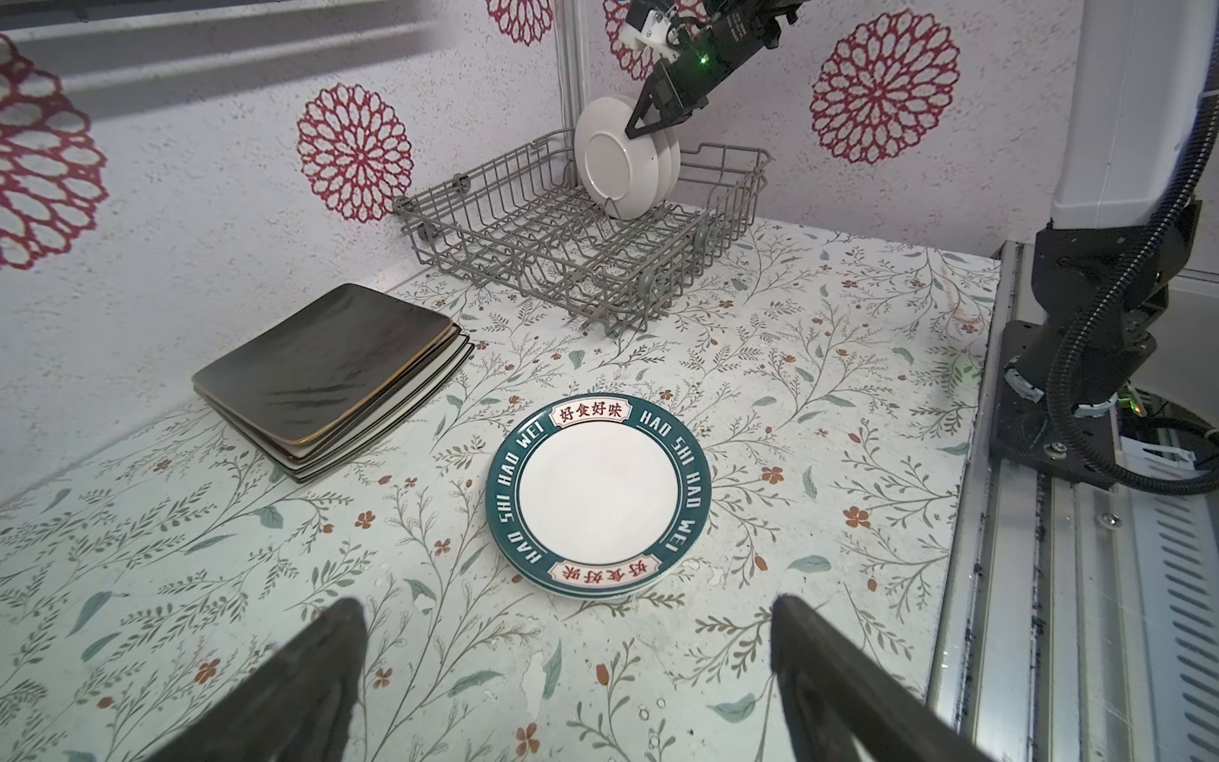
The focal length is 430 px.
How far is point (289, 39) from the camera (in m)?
0.519
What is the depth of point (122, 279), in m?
0.475
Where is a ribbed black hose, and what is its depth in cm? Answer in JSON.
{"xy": [1064, 369], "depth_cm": 34.0}
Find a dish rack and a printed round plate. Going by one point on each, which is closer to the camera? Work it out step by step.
Dish rack: pixel (510, 226), depth ≈ 78.7 cm
Printed round plate: pixel (599, 480), depth ≈ 35.9 cm
Comparison: 35.9 < 78.7
Closer: printed round plate
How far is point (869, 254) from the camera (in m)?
0.602
